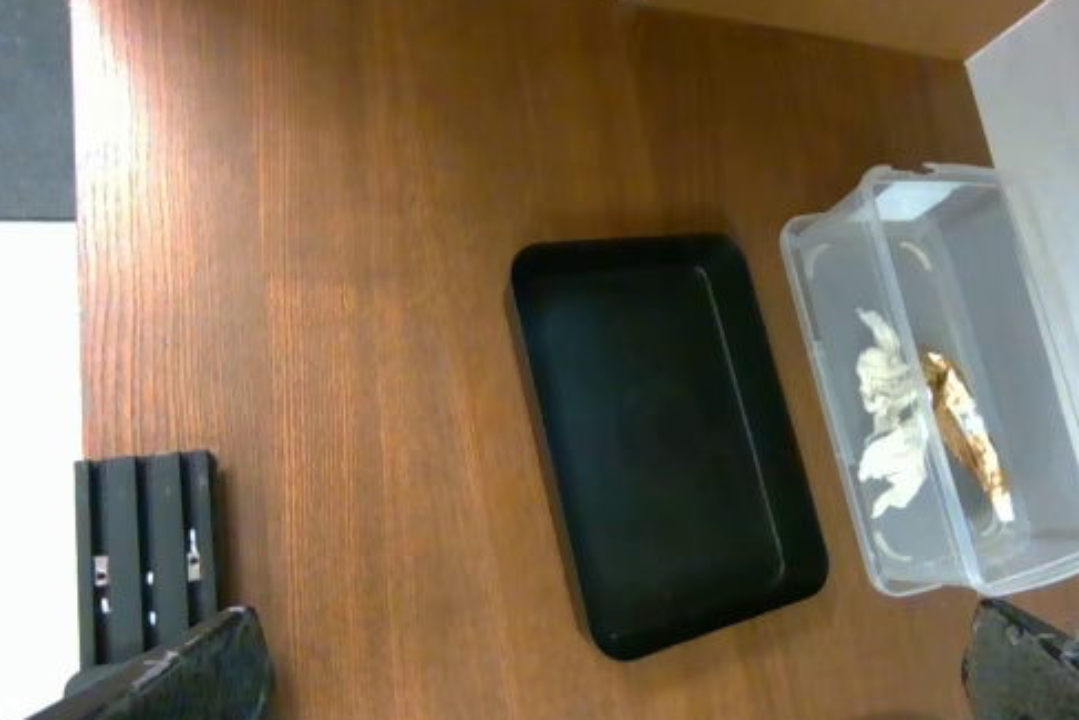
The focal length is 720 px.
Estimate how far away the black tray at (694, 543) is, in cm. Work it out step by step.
Physical size ≈ 28.4 cm
Edge pixels: (609, 241), (715, 628)
Size in pixels = √((715 − 609)² + (628 − 241)²) = 401 px
Distance from the camera = focal length × physical size ÷ size in pixels = 720 × 28.4 ÷ 401 = 51.0 cm
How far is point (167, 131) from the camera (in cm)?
43.5
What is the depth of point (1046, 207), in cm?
72.7
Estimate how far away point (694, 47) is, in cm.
62.9
